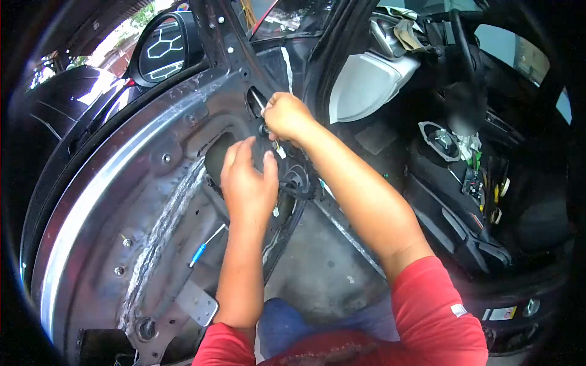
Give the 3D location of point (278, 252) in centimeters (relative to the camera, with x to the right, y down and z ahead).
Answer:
(-5.9, 24.1, 64.2)

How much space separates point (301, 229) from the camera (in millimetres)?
1147

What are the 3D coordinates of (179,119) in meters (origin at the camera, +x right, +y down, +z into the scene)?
(-0.152, -0.087, 0.203)

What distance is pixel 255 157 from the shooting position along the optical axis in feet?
1.292

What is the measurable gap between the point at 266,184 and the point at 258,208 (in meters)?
0.038

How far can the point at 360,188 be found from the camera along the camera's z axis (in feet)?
0.888

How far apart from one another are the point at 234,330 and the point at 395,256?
308mm

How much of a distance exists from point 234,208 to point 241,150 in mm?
92

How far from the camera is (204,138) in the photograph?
268mm

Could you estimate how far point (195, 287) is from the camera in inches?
11.75

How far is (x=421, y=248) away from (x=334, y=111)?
0.576 m

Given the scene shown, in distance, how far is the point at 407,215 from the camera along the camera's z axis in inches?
9.93

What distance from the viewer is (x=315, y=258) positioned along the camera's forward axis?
1061mm

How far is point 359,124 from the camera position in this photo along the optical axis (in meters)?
1.091

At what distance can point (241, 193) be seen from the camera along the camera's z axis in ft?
0.871

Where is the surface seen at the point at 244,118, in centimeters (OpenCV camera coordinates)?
(-9.7, -12.9, 33.8)
